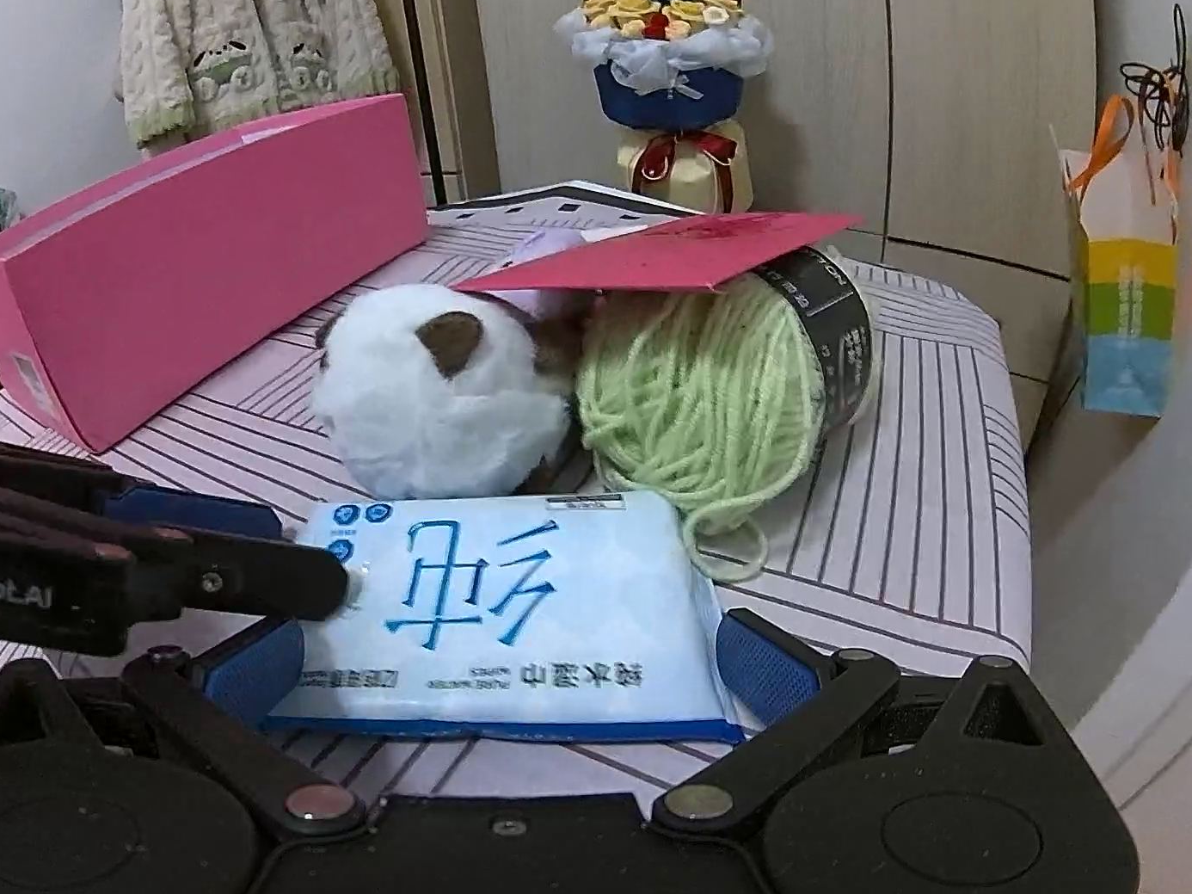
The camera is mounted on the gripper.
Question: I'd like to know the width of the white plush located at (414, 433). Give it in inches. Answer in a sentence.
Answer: The real-world width of the white plush located at (414, 433) is close to 3.1 in.

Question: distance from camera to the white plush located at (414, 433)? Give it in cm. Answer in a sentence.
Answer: Looking through the camera, the white plush located at (414, 433) is about 18.1 cm away.

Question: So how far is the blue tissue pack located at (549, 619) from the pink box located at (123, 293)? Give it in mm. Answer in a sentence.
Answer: Between the blue tissue pack located at (549, 619) and the pink box located at (123, 293), the distance is 259 mm.

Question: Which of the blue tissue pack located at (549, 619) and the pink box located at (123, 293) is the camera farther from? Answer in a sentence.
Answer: When the blue tissue pack located at (549, 619) and the pink box located at (123, 293) are compared by camera distance, the farther is the pink box.

